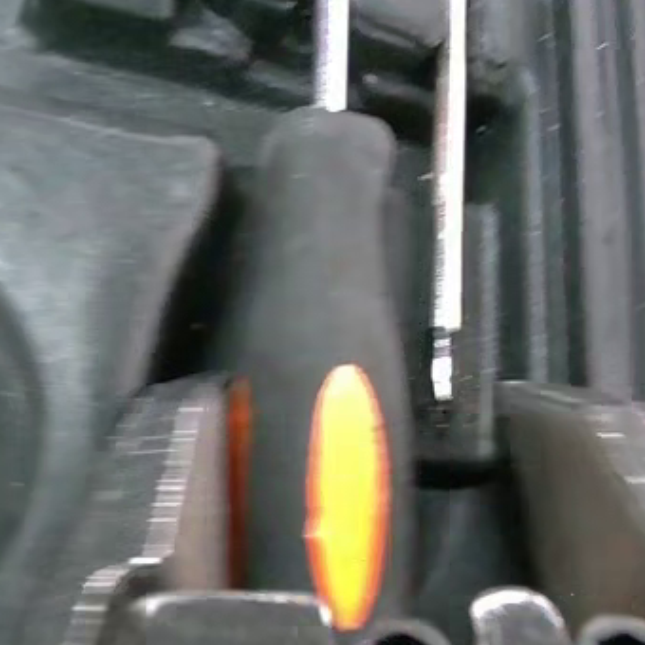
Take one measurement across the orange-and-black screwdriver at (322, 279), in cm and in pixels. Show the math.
True size ≈ 1.9 cm
Opposite edges: (235, 281), (388, 278)
Size in the image = √((388 - 235)² + (281 - 278)²) = 153 px
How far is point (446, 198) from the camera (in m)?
0.119
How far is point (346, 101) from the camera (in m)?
0.121
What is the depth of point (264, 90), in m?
0.119
